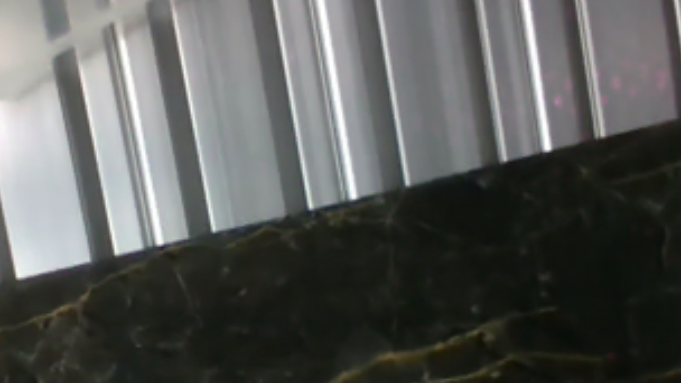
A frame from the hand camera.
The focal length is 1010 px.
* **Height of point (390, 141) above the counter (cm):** 0.0
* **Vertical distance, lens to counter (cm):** 40.3
